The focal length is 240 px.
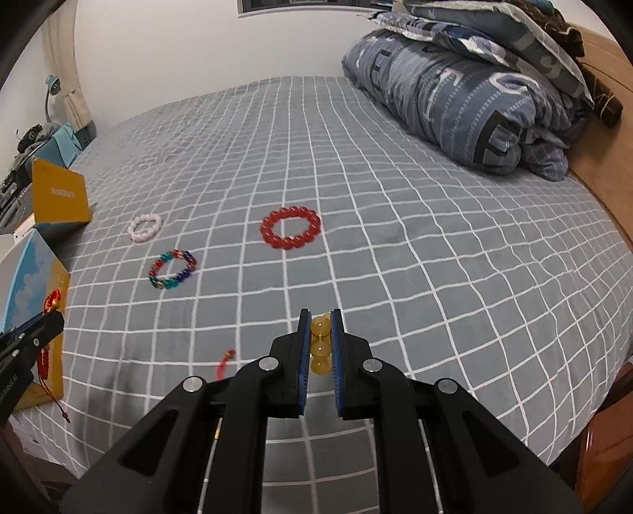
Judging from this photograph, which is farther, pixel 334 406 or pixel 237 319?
pixel 237 319

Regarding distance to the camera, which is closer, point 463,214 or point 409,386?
point 409,386

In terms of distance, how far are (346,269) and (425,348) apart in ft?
0.375

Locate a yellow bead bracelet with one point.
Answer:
[319,348]

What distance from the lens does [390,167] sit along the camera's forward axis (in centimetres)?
40.8

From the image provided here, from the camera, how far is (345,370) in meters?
0.075

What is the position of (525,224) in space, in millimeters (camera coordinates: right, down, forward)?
(316, -50, 281)

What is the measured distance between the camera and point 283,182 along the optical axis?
0.385 meters

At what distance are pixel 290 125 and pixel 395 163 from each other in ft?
1.160

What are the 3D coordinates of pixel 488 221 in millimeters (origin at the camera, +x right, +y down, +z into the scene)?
(236, -51, 288)

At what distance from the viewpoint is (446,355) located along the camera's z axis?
0.185m

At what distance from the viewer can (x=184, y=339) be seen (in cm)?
20.1

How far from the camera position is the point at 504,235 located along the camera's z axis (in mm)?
269

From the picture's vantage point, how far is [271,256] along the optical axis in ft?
0.892

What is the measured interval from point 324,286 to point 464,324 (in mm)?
146

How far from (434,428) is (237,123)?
2.693 feet

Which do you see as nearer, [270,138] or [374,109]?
[270,138]

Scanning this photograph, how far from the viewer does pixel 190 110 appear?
2.537ft
